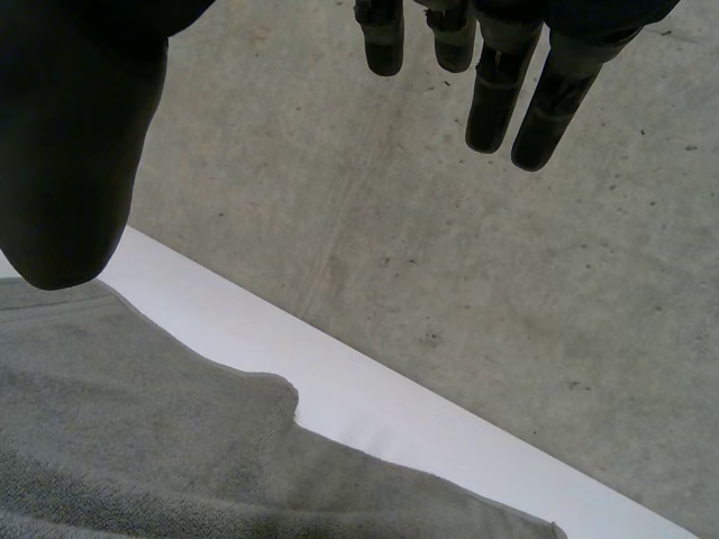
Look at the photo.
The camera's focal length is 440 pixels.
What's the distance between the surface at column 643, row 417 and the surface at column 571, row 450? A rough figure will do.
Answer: Close to 10 centimeters.
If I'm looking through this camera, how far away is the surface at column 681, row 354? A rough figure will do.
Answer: 57 centimeters.
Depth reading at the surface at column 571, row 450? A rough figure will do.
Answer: 62 centimeters, roughly.
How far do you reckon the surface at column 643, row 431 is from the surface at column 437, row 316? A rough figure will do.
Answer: Roughly 31 centimeters in a straight line.
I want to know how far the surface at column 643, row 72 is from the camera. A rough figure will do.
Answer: Roughly 56 centimeters from the viewpoint.
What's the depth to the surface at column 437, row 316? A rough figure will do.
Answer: It's 67 centimeters away.
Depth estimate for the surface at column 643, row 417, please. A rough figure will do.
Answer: 58 centimeters from the camera.
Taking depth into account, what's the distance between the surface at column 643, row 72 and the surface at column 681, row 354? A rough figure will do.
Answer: Best guess: 37 centimeters.
